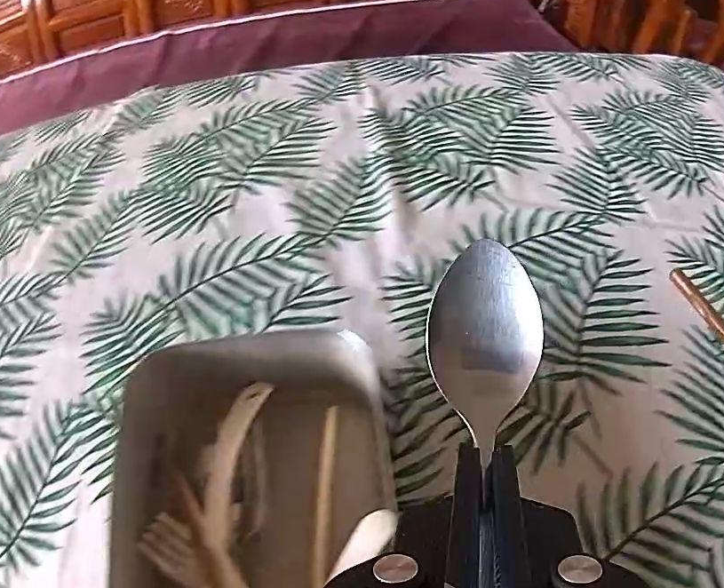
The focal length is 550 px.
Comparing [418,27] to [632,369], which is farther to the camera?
[418,27]

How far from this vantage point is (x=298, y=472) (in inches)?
10.26

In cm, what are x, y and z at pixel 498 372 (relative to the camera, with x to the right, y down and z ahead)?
(3.3, 1.9, 13.1)

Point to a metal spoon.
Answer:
[485,335]

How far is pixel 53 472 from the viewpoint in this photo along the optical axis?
272 millimetres

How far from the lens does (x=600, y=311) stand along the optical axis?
1.048 feet

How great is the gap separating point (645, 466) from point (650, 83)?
494 millimetres

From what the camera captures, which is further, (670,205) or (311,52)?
(311,52)

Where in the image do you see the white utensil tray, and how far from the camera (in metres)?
(257, 357), 0.263 metres

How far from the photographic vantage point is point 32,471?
273mm

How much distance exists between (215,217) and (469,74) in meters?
0.32

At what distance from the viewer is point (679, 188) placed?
0.40 m

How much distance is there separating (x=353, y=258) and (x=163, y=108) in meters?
0.33

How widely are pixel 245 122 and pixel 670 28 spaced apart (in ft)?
1.97

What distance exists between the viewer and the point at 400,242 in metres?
0.37

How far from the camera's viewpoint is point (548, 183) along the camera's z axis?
16.13 inches

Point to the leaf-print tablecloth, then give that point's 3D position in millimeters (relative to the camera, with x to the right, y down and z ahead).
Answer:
(310, 184), at (-42, -86, 425)

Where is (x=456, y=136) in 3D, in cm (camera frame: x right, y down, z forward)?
(7.9, -14.0, 46.4)

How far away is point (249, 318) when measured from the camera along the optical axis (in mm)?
336

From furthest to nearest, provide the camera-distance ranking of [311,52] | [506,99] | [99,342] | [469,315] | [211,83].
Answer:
[311,52], [211,83], [506,99], [99,342], [469,315]
